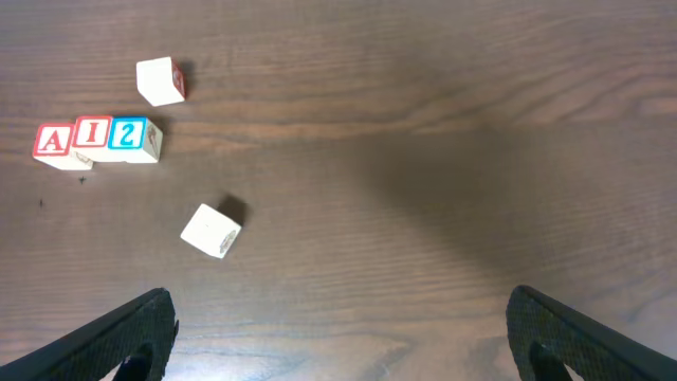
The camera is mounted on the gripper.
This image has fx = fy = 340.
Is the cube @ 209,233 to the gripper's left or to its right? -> left
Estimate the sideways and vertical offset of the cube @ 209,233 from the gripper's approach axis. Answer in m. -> left by 0.097 m; down by 0.068 m
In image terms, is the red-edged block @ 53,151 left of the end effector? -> yes
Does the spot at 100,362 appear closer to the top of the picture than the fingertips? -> no
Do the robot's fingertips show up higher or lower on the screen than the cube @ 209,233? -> lower
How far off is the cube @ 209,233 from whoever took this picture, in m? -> 0.262 m
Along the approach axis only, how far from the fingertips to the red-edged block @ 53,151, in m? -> 0.193 m
